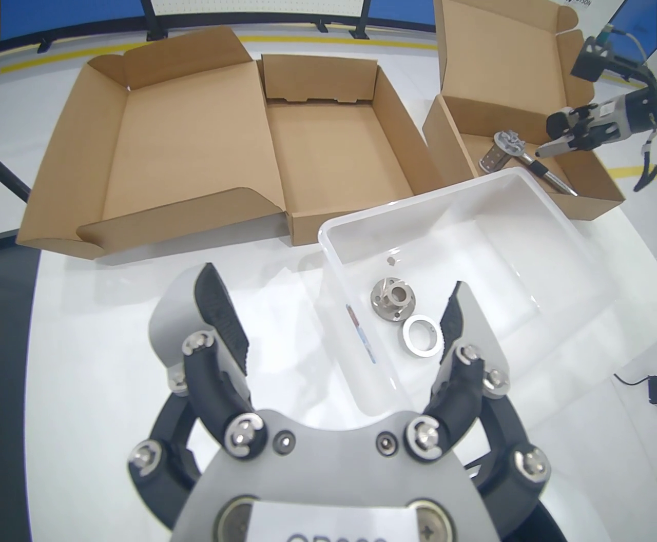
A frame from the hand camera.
**Could you estimate how far point (x=467, y=350) is from the camera?**
About 3.3 inches.

**What's the distance to point (x=451, y=411) from the camera position?**
The depth is 2.6 inches.

**point (x=411, y=397) or point (x=148, y=73) nearer to camera**
Point (x=411, y=397) is closest.

